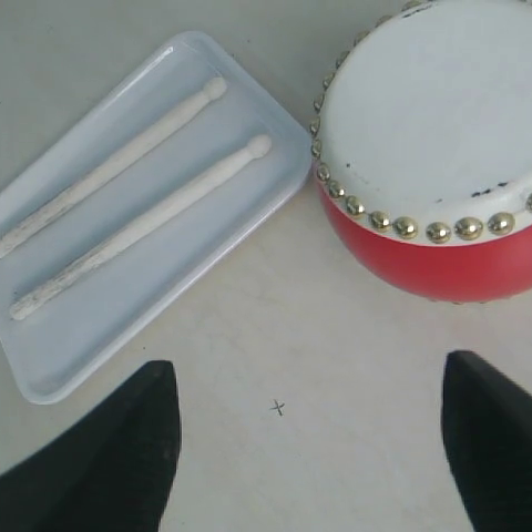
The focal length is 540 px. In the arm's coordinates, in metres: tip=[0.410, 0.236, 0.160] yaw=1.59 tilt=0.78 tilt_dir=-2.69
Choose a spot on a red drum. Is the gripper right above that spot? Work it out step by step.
Red drum: pixel (469, 150)
Spot straight below the gripper: (432, 421)
Offset right in the image ~ 0.036 m
Offset up in the image ~ 0.095 m
Image right, in the arm's axes = (cos(yaw), sin(yaw)) = (cos(1.59), sin(1.59)) = (-0.019, 1.000)
Image up, in the arm's axes = (-sin(yaw), cos(yaw)) = (-1.000, -0.019)
Move = offset right * image right + offset up * image up = 0.036 * (-0.019, 1.000) + 0.095 * (-1.000, -0.019) = (-0.096, 0.034) m
New position = tip + move = (0.410, 0.236) + (-0.096, 0.034) = (0.314, 0.270) m
Length of the move = sqrt((-0.096)**2 + 0.034**2) = 0.102 m
Lined up (within 0.02 m)? 0.102 >= 0.02, so no
